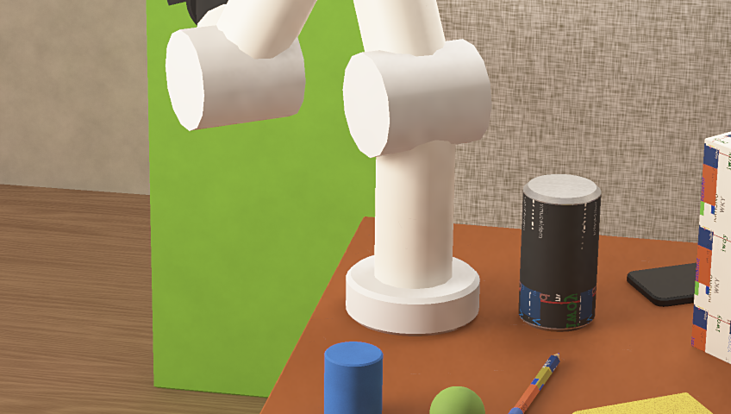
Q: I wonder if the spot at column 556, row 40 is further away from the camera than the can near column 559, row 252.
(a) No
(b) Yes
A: (b) Yes
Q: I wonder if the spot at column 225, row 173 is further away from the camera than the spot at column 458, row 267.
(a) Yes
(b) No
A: (a) Yes
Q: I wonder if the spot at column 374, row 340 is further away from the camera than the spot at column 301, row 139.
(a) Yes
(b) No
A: (b) No
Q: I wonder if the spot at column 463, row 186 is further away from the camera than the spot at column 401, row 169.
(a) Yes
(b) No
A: (a) Yes
